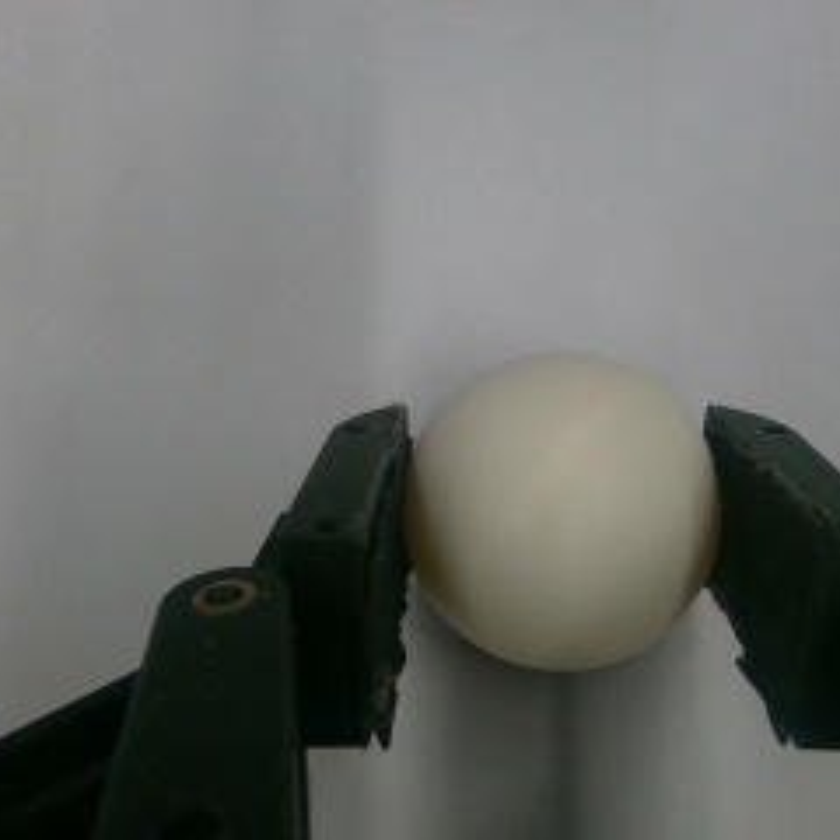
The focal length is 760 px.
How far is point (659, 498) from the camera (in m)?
0.08
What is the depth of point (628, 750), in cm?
11.1
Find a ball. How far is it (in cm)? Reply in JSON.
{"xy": [561, 509], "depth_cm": 7.3}
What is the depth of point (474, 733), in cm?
11.2
